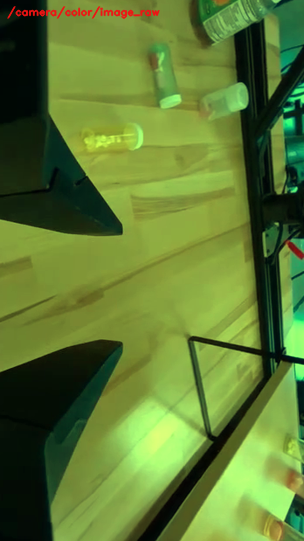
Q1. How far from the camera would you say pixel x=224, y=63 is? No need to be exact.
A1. ~43cm

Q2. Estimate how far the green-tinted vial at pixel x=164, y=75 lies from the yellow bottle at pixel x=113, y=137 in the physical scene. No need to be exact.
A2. ~11cm

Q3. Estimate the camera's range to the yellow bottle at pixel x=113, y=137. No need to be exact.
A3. ~30cm

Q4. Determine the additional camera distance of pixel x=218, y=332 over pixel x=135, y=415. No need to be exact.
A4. ~12cm

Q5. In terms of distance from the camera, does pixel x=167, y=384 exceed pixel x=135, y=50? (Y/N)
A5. Y

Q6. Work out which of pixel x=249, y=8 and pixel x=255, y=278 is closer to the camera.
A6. pixel x=249, y=8

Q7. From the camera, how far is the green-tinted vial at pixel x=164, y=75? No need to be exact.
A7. ~33cm

